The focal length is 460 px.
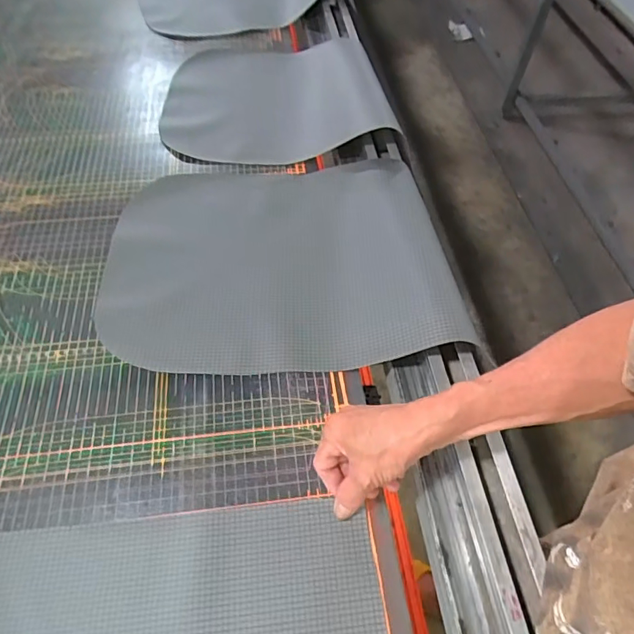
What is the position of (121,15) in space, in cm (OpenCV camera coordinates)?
(-41.1, -63.3, 97.6)

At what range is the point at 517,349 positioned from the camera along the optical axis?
144.1cm

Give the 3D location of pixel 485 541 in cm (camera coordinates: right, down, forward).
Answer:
(14.7, 19.5, 40.4)

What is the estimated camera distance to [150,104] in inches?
31.29

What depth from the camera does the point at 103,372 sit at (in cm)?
50.9

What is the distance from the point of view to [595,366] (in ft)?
1.150

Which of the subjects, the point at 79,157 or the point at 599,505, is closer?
the point at 599,505

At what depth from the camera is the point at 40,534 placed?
0.419 m

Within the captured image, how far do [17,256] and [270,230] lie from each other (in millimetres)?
324

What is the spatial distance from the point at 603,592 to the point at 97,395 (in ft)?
1.523

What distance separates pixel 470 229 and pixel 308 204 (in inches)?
46.04

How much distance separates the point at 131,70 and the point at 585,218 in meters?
1.521

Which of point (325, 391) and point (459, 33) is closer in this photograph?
point (325, 391)

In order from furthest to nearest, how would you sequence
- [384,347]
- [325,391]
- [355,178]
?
[355,178], [384,347], [325,391]

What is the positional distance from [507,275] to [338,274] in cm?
114.5

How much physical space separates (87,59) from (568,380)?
3.233ft

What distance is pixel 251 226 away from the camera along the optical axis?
0.623m

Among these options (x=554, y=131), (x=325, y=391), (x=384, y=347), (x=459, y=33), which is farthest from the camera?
(x=459, y=33)

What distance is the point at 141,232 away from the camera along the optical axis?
61.3 cm

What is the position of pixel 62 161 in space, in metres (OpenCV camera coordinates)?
(-0.382, -0.233, 0.698)

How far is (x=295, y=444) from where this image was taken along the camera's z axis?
471 mm

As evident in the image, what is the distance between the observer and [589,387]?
354mm

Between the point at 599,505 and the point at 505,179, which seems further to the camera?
the point at 505,179
